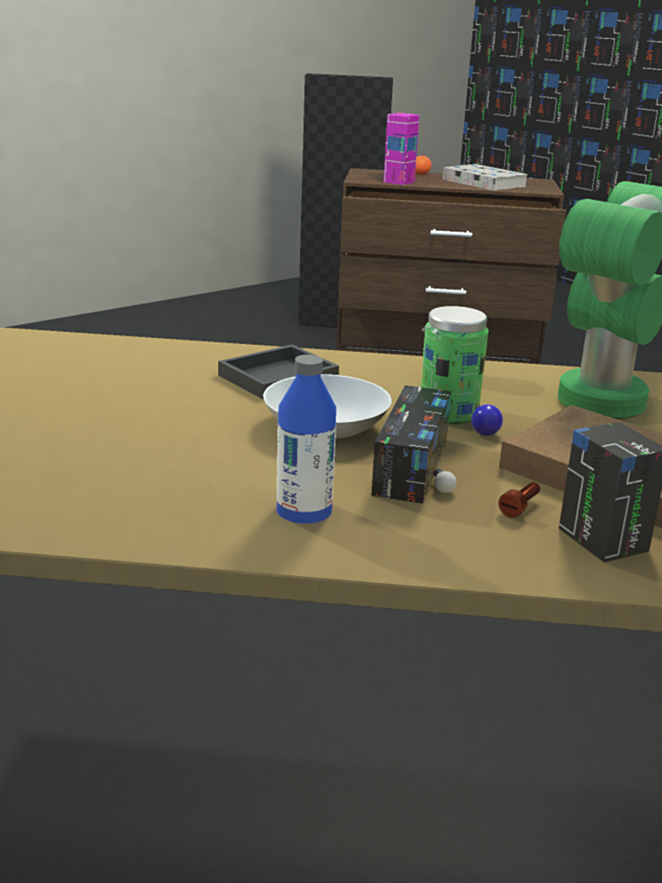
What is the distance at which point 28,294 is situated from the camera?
4.133m

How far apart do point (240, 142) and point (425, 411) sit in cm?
364.8

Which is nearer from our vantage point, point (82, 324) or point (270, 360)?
point (270, 360)

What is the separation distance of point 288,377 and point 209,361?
0.179 meters

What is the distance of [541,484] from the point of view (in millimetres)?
1197

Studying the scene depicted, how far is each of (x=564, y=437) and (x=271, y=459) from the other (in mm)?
375

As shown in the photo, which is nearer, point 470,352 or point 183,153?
point 470,352

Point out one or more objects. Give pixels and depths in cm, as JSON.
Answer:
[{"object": "bolt", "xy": [517, 500], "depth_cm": 109.9}, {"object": "jar", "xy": [456, 358], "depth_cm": 131.0}]

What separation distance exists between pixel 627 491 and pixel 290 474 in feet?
1.170

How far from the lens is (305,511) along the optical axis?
42.39 inches

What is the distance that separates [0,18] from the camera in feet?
12.074

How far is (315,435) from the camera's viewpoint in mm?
1040

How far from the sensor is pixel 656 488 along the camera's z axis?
3.345ft

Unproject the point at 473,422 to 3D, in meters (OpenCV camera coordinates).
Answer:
(0.194, -0.026, 1.313)

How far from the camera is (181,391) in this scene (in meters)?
1.427

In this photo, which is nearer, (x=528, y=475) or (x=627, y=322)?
(x=528, y=475)

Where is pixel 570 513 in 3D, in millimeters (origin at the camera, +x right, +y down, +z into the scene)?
(265, 80, 1071)

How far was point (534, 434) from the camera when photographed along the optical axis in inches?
48.95
